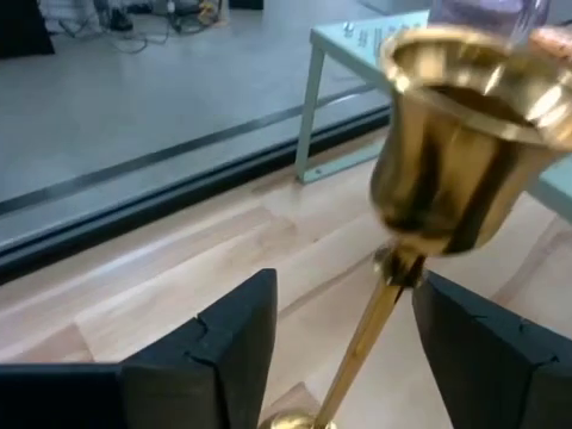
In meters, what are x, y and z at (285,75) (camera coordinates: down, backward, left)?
(-0.907, -2.527, -0.001)

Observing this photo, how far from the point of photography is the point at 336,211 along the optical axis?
0.376m

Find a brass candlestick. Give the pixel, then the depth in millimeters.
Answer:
(452, 179), 72 millimeters

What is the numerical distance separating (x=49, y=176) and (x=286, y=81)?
1.454 meters

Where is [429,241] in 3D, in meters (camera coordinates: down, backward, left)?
(0.006, -0.080, -0.031)

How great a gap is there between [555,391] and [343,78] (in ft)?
8.975

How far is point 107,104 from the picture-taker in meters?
2.111

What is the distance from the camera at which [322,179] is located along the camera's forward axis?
407 millimetres

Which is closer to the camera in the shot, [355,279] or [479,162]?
[479,162]

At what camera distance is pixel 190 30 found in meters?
2.887

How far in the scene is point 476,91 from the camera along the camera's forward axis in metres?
0.085

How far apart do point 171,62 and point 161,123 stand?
27.24 inches

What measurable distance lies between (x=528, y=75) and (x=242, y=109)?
2.217 metres

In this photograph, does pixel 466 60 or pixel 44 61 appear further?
pixel 44 61

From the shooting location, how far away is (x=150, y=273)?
31.3 centimetres

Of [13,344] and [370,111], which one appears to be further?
[370,111]

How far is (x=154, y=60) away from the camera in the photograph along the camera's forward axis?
8.240ft

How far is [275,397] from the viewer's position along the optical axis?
0.253 metres
